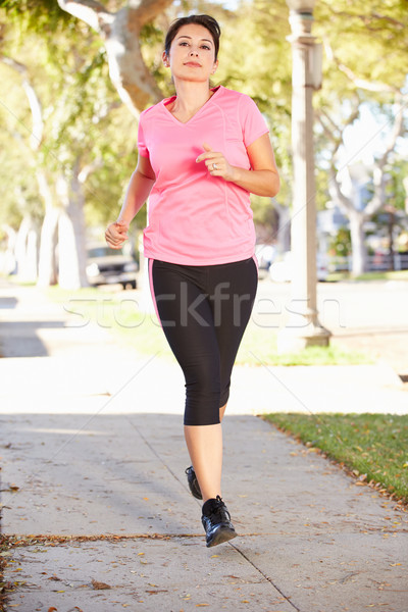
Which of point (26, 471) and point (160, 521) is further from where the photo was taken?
point (26, 471)

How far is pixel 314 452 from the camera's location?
552 centimetres

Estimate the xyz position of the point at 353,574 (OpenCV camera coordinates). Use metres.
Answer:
(0.53, 0.95, 3.27)

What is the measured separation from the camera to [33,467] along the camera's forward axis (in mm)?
4941

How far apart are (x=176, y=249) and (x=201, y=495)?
1.03 m

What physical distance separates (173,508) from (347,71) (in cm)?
2622

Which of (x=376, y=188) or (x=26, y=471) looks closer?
(x=26, y=471)

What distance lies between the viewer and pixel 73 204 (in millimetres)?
28656

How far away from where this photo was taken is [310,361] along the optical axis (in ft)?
31.9

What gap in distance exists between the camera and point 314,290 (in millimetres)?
10664

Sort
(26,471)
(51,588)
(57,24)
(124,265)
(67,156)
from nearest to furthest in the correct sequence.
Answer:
(51,588), (26,471), (57,24), (67,156), (124,265)

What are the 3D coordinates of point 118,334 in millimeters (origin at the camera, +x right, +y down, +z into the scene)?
(-1255, 413, 13672)

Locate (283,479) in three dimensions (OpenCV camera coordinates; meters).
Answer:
(0.41, 0.90, 4.80)

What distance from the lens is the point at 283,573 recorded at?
3.28 meters

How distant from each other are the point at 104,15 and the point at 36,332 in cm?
484

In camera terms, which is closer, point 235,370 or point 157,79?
point 235,370

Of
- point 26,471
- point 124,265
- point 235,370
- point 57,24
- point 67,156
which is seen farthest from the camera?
point 124,265

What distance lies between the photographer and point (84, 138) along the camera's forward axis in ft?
53.1

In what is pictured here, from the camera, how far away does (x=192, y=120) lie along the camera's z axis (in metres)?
3.61

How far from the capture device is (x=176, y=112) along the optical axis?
3.71 m

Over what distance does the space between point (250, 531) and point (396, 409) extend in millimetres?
3408

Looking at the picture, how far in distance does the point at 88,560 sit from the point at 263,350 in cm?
753

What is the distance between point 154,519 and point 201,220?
1.35 meters
